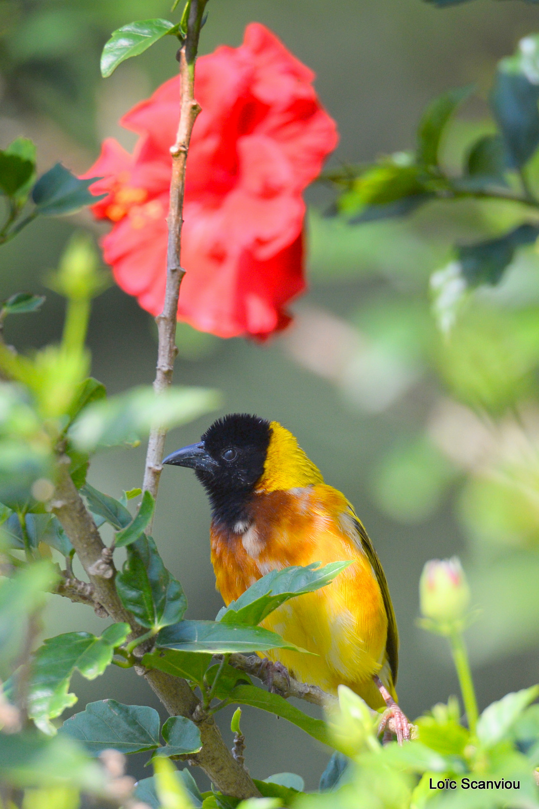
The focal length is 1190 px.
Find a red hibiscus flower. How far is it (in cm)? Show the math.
Position in the image: (221, 190)
Endpoints: (182, 319), (265, 28)
Span in the image = √((265 − 182)² + (319 − 28)²) = 303 px
Actual span ≈ 8.5 cm
Depth = focal length × actual span ÷ span in the image = 1190 × 8.5 ÷ 303 = 33.4 cm
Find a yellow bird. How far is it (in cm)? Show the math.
Position in the image: (292, 535)
Endpoints: (217, 420), (406, 736)
Span in the image = √((406 − 217)² + (736 − 420)²) = 368 px
Actual span ≈ 13.9 cm
Depth = focal length × actual span ÷ span in the image = 1190 × 13.9 ÷ 368 = 44.9 cm
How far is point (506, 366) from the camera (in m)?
0.296
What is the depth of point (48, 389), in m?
0.211
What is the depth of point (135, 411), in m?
0.208
